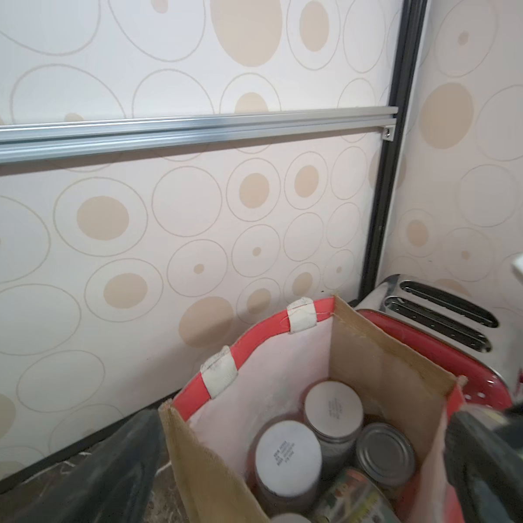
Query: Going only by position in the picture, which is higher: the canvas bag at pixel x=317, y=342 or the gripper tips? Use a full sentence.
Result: The canvas bag at pixel x=317, y=342 is higher in the picture.
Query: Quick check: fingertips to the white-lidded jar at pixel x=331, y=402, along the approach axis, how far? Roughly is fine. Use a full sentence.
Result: The fingertips would draw even with the white-lidded jar at pixel x=331, y=402 after a forward move of 9 in.
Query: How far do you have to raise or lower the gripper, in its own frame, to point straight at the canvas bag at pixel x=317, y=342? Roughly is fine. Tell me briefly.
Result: You'd move 8 in down.
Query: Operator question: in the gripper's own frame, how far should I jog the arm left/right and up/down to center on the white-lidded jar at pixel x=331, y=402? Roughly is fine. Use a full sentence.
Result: It's 2 in to the right and 11 in down in the gripper's frame.
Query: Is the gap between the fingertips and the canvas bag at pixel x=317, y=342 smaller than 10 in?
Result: Nope
